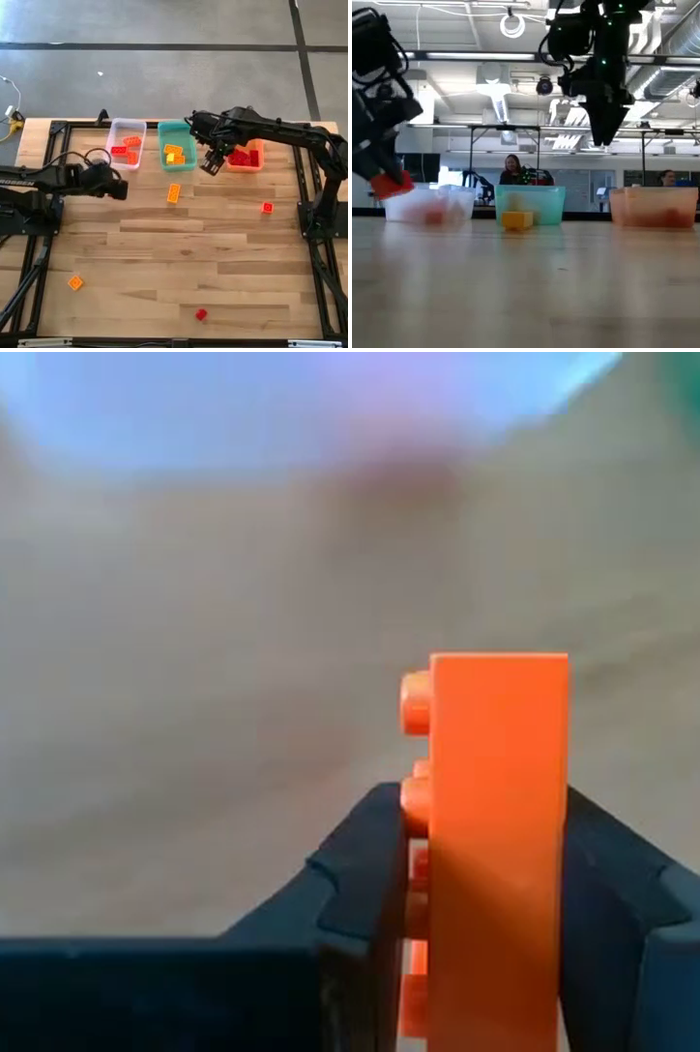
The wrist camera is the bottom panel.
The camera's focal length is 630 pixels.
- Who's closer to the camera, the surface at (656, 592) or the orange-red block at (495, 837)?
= orange-red block at (495, 837)
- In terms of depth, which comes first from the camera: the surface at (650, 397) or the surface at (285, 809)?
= surface at (285, 809)
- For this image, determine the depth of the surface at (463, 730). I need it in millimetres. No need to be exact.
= 85
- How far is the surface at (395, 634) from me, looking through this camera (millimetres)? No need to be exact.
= 166
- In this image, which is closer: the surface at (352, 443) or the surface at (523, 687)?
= surface at (523, 687)
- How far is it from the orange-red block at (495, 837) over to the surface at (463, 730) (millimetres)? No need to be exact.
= 15
